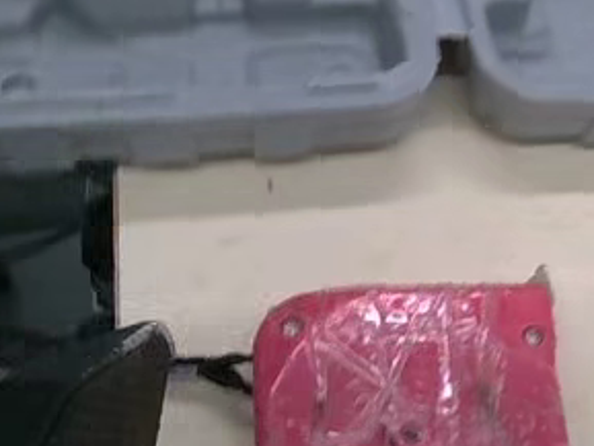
Operator: Depth ordering question: pixel x=412, y=301 in front of pixel x=188, y=140 relative to the camera? Format: JSON
Robot: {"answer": true}
Operator: Say whether pixel x=243, y=186 is located less than 10cm from the camera that shot this. Format: JSON
Robot: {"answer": false}
Operator: How much is the distance from pixel x=243, y=186 to pixel x=412, y=301 in centimeters? Format: JSON
Robot: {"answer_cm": 4.9}
Operator: how far pixel x=368, y=325 from pixel x=590, y=377
I need it in centimeters. Format: JSON
Robot: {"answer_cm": 4.9}
Operator: What's the depth to pixel x=323, y=278 in centimeters? Format: JSON
Robot: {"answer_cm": 16.7}
Operator: What depth would a depth sensor at the camera report for pixel x=62, y=407 in centimeters? Format: JSON
Robot: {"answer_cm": 7.1}
